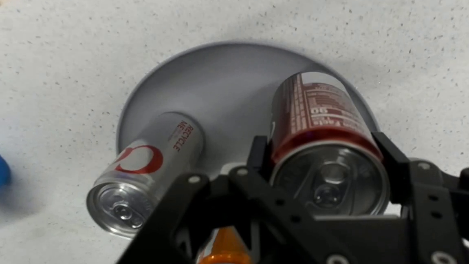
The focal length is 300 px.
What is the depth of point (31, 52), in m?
0.27
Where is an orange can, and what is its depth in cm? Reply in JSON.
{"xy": [226, 248], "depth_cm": 23.7}
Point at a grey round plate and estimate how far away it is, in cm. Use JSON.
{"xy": [220, 72], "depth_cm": 26.4}
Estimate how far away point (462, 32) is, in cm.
23.9
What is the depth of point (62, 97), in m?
0.29
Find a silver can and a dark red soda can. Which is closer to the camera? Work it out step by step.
Silver can: pixel (163, 154), depth ≈ 22.9 cm
Dark red soda can: pixel (322, 105), depth ≈ 16.0 cm
Comparison: 16.0 < 22.9
Answer: dark red soda can
